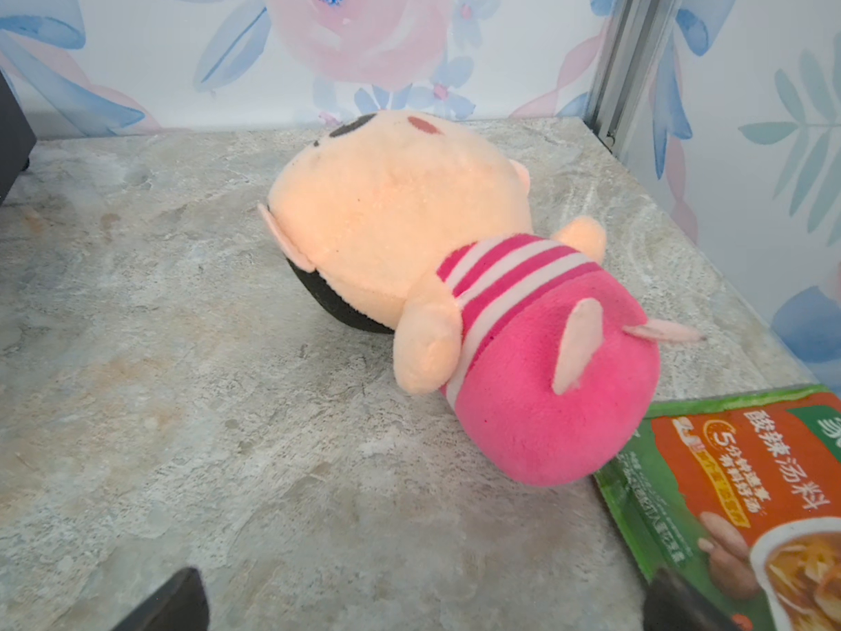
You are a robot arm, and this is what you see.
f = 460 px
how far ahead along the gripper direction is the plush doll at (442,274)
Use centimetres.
About 11.0 centimetres along the axis.
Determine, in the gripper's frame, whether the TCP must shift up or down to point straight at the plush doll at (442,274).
Shift up.
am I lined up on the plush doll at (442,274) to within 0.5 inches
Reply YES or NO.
NO
